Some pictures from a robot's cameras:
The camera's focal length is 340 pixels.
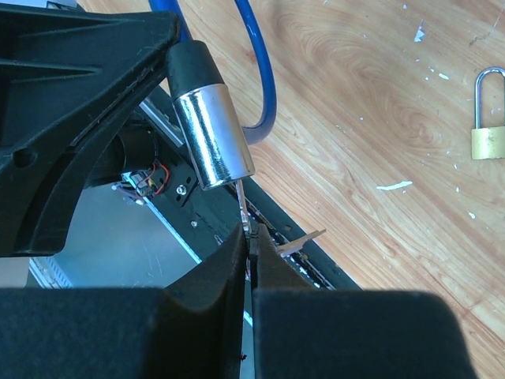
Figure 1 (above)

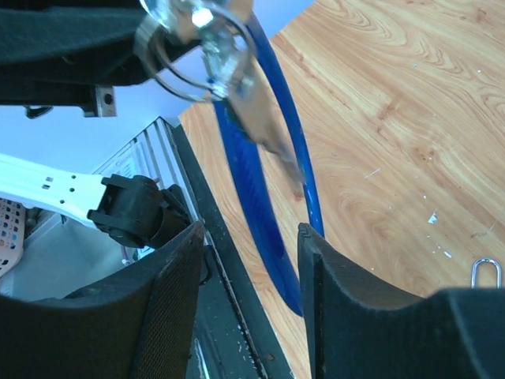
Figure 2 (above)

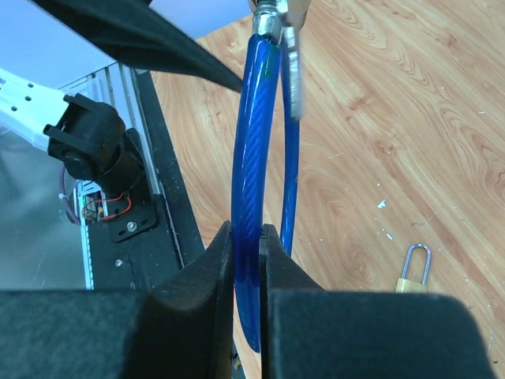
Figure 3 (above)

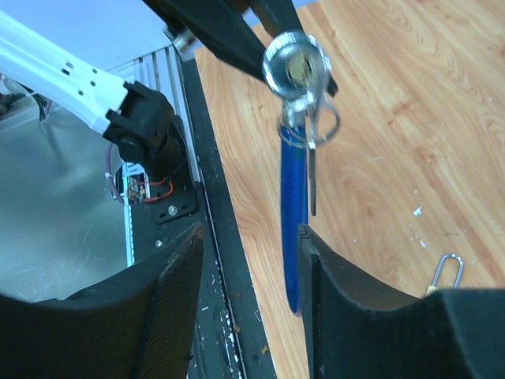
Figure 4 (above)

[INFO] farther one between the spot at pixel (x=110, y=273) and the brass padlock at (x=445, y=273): the spot at pixel (x=110, y=273)
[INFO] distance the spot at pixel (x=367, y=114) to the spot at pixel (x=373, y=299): 48.0cm
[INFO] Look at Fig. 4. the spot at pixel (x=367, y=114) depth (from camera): 50.5cm
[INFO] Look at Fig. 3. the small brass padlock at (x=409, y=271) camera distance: 36.6cm
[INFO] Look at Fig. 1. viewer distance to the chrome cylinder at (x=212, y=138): 13.4cm
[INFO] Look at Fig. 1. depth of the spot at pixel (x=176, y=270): 53.3cm
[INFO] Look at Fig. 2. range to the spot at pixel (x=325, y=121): 50.7cm
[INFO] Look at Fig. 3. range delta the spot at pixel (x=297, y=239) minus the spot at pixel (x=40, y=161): -19.4cm
